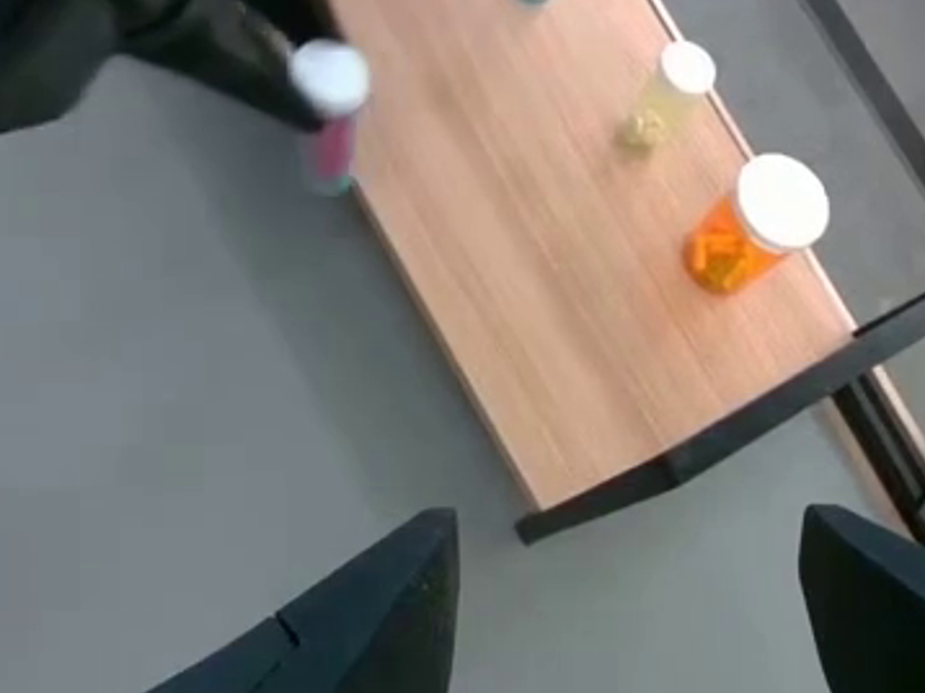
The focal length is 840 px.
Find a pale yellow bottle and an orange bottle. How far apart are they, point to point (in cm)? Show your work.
Pale yellow bottle: pixel (683, 81), depth ≈ 37.3 cm
Orange bottle: pixel (763, 223), depth ≈ 36.1 cm
Offset in the image plane ≈ 7.4 cm
Depth offset = 37.3 - 36.1 = 1.2 cm
Straight-line distance = sqrt(offset in the image plane^2 + depth offset^2) = sqrt(7.4^2 + 1.2^2) = 7.5 cm
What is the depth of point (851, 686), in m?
0.092
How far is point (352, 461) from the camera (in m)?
0.393
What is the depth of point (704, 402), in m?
0.403
